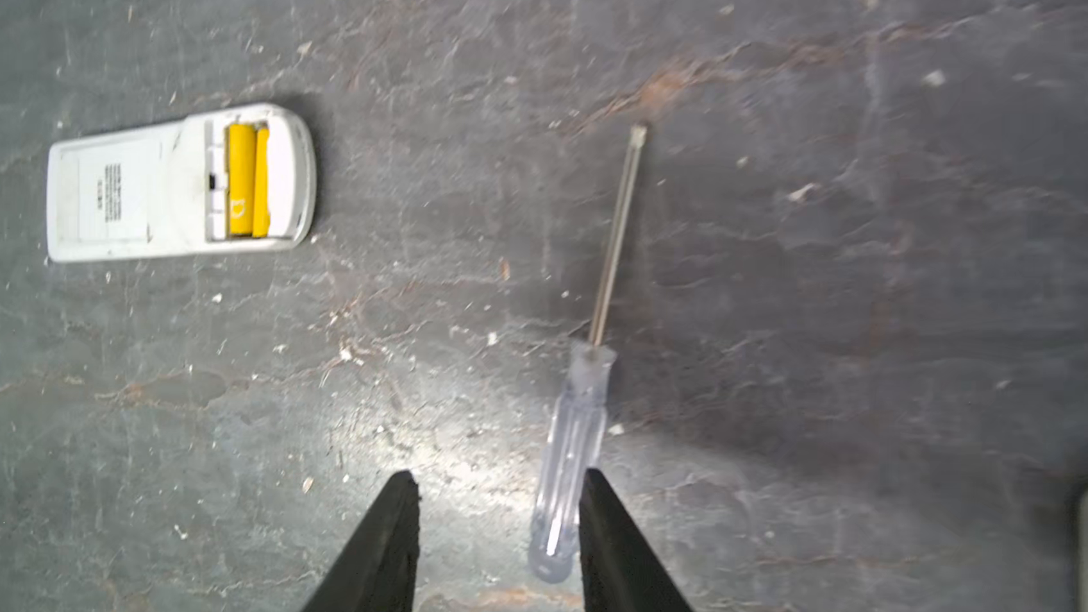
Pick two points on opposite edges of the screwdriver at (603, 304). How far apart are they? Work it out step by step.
Real size: about 15.6 cm
Edge pixels: (543, 580), (643, 125)
Size in the image = sqrt((643 - 543)^2 + (580 - 125)^2) = 466 px
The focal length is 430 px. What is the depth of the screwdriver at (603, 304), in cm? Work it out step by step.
Depth = focal length * real size / size in the image = 430 * 15.6 / 466 = 14.4 cm
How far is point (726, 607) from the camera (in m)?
0.140
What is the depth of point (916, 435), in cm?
12.8
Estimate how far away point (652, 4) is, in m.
0.152
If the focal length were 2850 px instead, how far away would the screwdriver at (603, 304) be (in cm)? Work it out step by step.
Depth = focal length * real size / size in the image = 2850 * 15.6 / 466 = 95.4 cm
